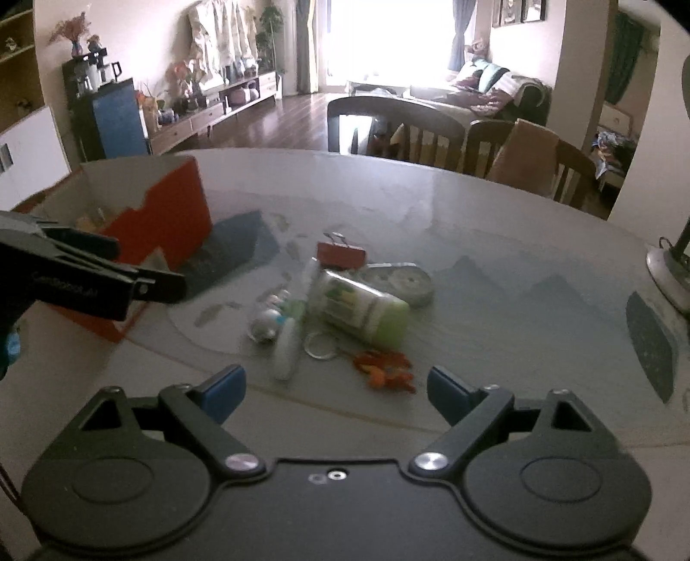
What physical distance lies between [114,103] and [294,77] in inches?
127.93

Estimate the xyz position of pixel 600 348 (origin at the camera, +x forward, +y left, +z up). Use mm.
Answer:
(272, -298, -60)

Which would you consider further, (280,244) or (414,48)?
(414,48)

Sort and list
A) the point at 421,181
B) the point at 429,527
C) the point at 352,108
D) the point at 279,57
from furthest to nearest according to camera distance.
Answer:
1. the point at 279,57
2. the point at 352,108
3. the point at 421,181
4. the point at 429,527

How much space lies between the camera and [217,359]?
0.894 feet

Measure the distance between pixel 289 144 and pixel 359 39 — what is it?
8.703 feet

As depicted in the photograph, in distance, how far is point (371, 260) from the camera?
365 mm

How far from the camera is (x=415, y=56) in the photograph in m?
3.60

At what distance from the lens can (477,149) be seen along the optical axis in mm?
850

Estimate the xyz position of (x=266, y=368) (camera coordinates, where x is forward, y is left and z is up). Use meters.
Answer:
(0.268, 0.062, -0.062)

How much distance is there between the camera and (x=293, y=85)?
4.08 meters

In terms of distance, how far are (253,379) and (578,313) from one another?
1.206 ft

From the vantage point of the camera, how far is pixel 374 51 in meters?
3.68

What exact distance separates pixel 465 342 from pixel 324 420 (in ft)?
0.49

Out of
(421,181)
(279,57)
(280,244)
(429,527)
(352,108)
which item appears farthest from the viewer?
(279,57)

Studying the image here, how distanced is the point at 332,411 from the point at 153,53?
3379 mm

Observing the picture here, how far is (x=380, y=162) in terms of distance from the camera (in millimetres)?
554

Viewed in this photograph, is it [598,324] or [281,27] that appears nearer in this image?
[598,324]

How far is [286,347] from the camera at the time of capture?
0.26 metres

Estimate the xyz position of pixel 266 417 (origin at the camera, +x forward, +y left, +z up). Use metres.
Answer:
(0.237, 0.056, -0.095)

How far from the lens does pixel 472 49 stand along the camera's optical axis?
314.6 cm

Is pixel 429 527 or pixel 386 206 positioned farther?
pixel 386 206

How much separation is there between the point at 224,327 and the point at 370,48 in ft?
16.36
